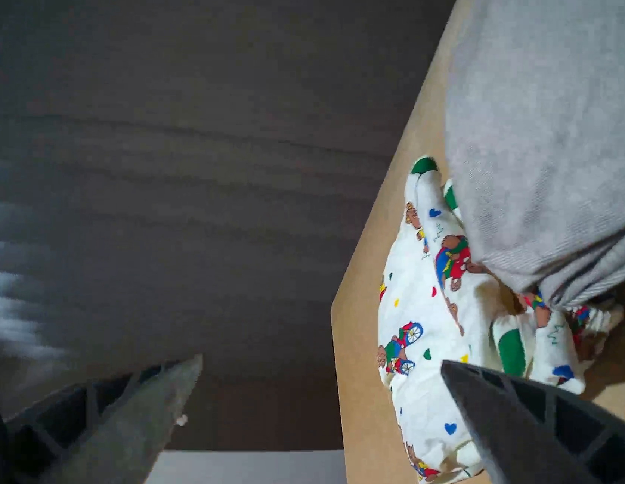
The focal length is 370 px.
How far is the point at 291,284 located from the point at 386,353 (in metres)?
1.182

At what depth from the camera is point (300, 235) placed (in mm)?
1320

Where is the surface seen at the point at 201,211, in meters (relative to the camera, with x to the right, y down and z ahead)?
(-0.374, -0.105, 1.217)

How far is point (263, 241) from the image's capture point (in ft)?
4.385

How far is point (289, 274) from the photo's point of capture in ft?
4.843

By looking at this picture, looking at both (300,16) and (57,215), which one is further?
(57,215)

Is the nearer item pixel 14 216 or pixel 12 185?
pixel 12 185

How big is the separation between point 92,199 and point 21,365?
1712mm

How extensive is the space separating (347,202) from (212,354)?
4.163 feet

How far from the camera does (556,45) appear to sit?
0.528 ft

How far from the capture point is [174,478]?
4.115ft

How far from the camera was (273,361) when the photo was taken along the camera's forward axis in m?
2.054

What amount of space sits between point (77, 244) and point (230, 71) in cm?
91.2

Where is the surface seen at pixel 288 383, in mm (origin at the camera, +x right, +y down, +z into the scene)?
(-150, 868, 2175)

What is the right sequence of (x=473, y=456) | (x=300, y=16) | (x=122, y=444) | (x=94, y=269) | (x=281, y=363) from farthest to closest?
(x=281, y=363)
(x=94, y=269)
(x=300, y=16)
(x=473, y=456)
(x=122, y=444)

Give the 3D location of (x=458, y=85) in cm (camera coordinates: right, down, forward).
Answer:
(11.0, -12.0, 26.7)

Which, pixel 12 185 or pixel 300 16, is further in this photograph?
pixel 12 185

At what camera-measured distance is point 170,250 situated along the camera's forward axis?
4.432ft

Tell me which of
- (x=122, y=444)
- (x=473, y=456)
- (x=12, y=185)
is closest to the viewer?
(x=122, y=444)

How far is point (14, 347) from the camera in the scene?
6.317 ft

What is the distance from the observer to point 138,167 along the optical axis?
3.570 ft

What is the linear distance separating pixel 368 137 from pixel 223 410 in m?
1.737

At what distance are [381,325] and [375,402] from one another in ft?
0.619
